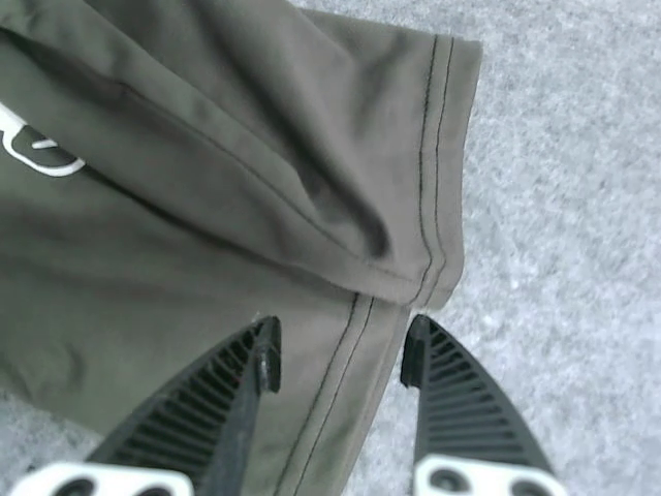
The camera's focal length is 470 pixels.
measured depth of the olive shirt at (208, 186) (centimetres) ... 17.3
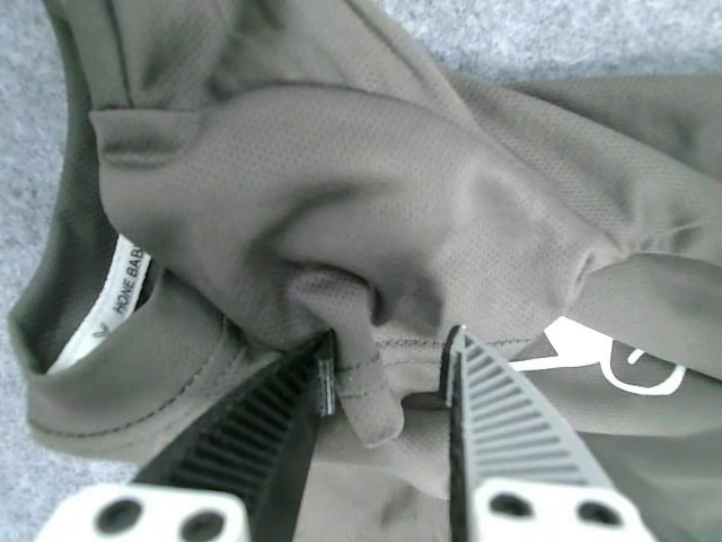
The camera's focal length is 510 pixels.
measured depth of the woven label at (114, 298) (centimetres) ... 14.2
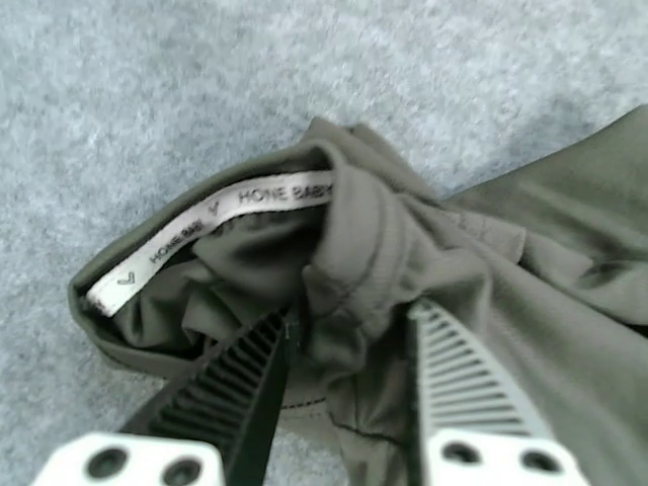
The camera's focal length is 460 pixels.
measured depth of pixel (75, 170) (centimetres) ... 17.2
